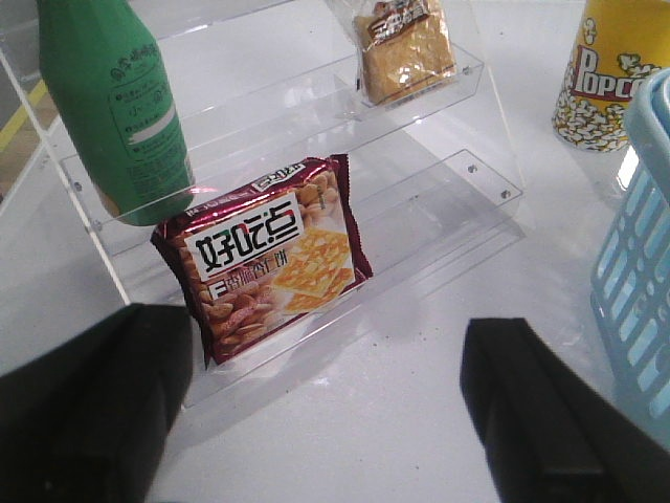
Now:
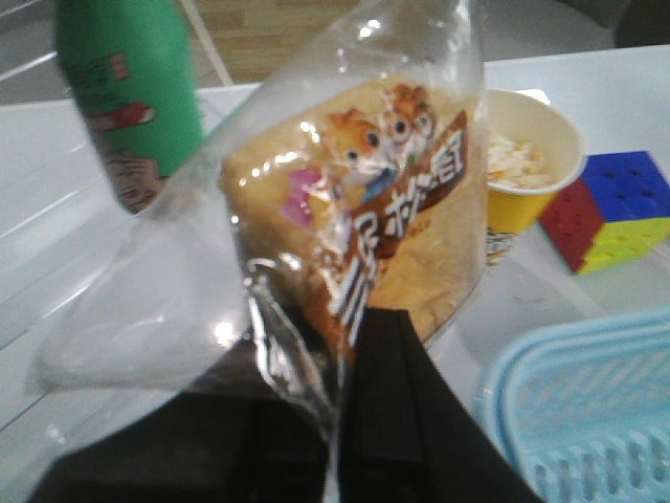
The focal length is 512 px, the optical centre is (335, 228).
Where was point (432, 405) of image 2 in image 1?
on the gripper
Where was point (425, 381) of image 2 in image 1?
on the gripper
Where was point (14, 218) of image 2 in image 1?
[209, 57]
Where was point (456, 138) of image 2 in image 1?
out of view
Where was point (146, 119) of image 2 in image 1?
out of view
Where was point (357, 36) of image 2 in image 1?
out of view
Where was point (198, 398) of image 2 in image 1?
on the gripper
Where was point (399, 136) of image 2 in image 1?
out of view
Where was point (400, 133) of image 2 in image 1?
out of view
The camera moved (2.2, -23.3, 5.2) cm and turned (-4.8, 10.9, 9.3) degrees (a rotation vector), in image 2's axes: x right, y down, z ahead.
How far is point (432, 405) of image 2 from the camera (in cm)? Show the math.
Same point in image 1: it moves with the camera, so can't triangulate
Depth by eye ≈ 8.2 cm
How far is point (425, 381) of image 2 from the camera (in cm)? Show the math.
Same point in image 1: it moves with the camera, so can't triangulate
Depth by eye ≈ 8.8 cm
